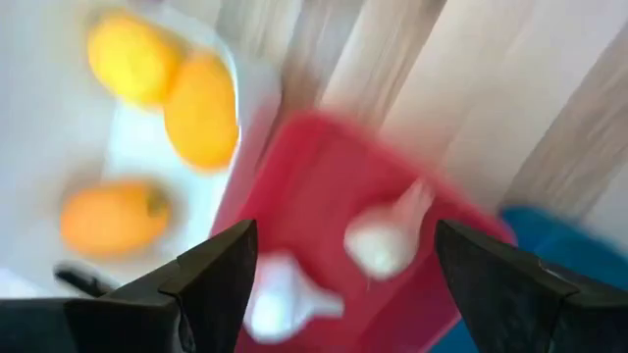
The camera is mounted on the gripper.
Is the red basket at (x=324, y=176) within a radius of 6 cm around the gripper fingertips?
no
